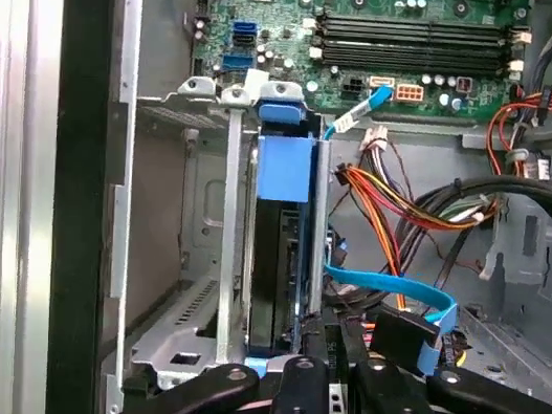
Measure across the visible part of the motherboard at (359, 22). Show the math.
Real size ≈ 24.9 cm
Edges: (192, 22), (525, 22)
Size in the image = 525 − 192 = 333 px
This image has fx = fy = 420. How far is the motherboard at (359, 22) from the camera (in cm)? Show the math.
Depth = focal length × real size / size in the image = 420 × 24.9 / 333 = 31.4 cm
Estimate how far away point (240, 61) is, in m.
0.307
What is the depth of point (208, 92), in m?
0.169
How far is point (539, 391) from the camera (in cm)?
20.7
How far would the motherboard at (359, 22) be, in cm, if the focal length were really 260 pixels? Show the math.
Depth = focal length × real size / size in the image = 260 × 24.9 / 333 = 19.4 cm
